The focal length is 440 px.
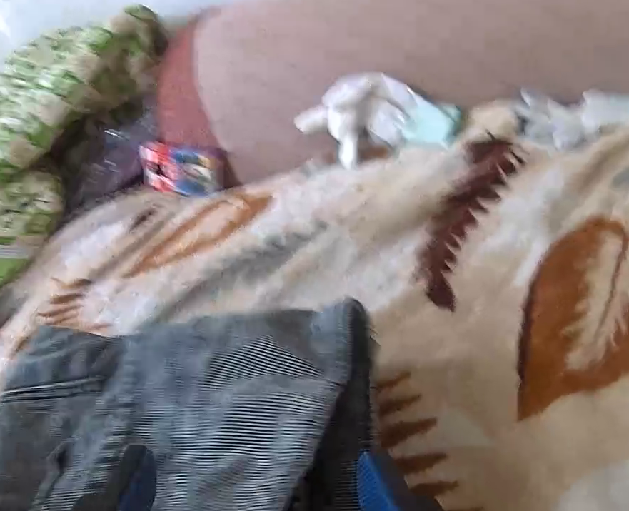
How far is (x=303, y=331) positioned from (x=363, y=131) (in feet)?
1.021

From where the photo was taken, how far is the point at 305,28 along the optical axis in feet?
1.486

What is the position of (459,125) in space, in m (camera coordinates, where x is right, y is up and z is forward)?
(0.148, 0.134, 0.417)

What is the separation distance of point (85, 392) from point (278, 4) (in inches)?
18.66

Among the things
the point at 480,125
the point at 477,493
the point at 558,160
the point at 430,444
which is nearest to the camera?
the point at 477,493

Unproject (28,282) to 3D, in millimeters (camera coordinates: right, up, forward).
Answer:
(-375, -22, 494)

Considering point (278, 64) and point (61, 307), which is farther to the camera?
point (278, 64)

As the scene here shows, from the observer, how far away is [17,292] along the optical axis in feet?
1.594

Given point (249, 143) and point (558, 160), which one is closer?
point (558, 160)

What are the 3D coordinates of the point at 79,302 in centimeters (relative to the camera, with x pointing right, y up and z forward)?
(-24.3, -4.2, 40.9)

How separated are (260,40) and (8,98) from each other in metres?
0.412

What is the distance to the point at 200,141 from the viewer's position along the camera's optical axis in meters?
0.511

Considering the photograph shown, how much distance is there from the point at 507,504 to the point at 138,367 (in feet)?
0.595

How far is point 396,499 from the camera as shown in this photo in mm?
87

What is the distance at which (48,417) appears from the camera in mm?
204

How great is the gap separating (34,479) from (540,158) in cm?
42.8

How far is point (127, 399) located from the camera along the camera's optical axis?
0.609 feet

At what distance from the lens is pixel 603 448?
147 mm

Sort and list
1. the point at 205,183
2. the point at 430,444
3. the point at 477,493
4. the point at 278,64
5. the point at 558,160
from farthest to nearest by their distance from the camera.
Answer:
the point at 205,183, the point at 278,64, the point at 558,160, the point at 430,444, the point at 477,493

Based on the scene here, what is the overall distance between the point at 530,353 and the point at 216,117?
42.4cm

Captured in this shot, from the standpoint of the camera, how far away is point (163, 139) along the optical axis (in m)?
0.538

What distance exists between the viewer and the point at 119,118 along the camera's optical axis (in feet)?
1.972

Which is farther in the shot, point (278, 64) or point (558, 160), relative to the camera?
point (278, 64)
